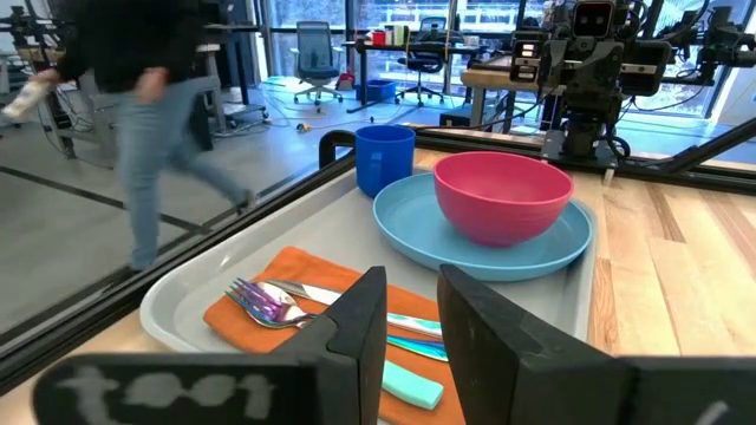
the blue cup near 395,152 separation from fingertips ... 42.3 cm
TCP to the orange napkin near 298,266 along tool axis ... 24.6 cm
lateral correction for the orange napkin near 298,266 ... left
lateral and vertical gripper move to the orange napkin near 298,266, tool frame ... left by 9.3 cm / down by 12.2 cm
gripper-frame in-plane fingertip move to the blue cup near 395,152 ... right by 0.8 cm / down by 4.1 cm
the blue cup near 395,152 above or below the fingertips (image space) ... above
